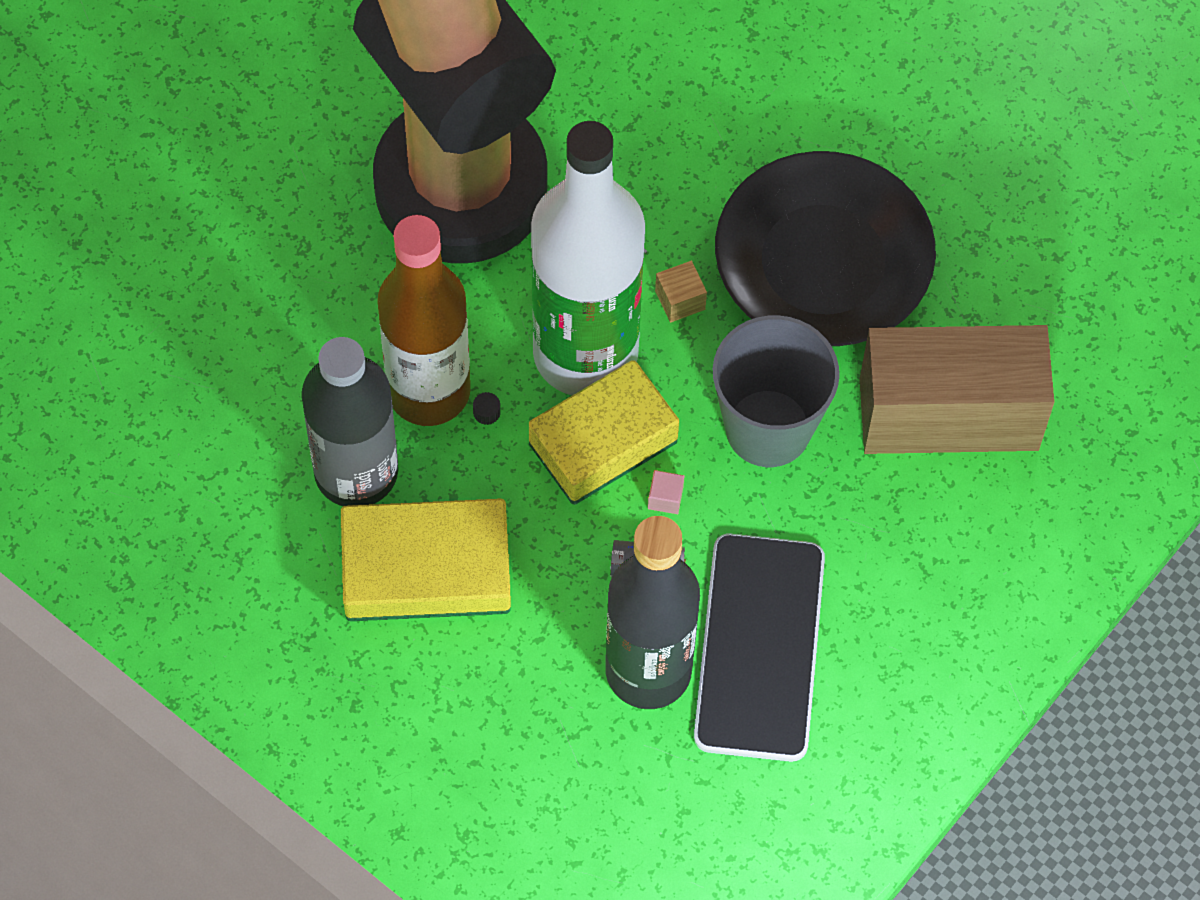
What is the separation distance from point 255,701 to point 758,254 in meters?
0.492

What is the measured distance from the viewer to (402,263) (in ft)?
7.211

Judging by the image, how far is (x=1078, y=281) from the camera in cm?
243.7

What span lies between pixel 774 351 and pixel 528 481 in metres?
0.196

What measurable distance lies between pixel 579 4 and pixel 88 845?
2.622ft

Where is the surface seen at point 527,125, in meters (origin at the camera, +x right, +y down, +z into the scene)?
(-0.053, -0.237, 2.445)

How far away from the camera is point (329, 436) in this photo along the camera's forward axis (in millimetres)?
2251

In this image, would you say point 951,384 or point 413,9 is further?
point 951,384

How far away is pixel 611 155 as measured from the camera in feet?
7.024

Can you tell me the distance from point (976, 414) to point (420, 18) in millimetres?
482

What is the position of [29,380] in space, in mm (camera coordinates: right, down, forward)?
(-407, -50, 2393)

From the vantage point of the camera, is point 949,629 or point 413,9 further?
point 949,629

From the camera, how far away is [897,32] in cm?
252.3

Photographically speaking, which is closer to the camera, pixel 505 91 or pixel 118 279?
pixel 505 91

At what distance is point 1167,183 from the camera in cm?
247.2

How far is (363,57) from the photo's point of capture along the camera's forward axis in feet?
8.227

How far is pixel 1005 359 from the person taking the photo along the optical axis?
2.320 meters

